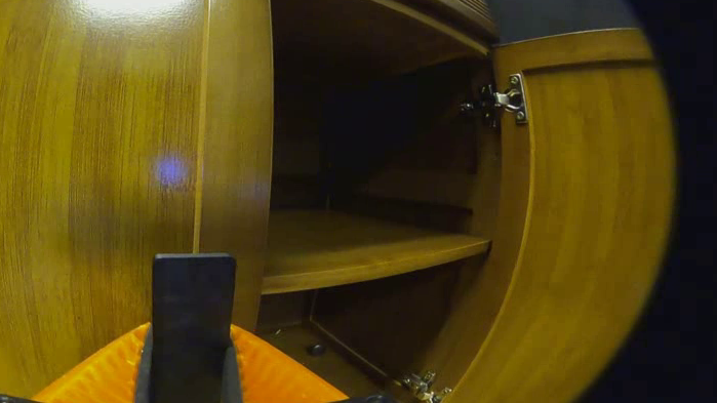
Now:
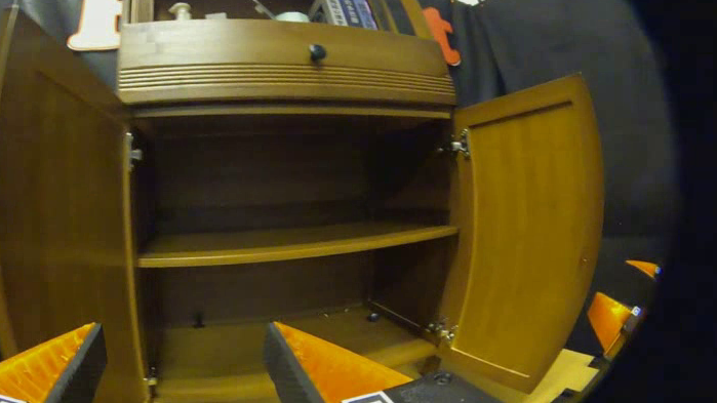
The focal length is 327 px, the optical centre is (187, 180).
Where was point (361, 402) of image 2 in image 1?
on the gripper
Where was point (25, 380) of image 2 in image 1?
on the gripper
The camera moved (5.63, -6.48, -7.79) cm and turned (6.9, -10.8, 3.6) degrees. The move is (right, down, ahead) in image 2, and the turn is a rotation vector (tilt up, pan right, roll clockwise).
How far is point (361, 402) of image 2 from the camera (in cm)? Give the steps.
Match in image 1: it moves with the camera, so can't triangulate
Depth by eye ≈ 5.9 cm
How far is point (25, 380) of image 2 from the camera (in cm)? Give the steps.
Match in image 1: it moves with the camera, so can't triangulate
Depth by eye ≈ 8.0 cm
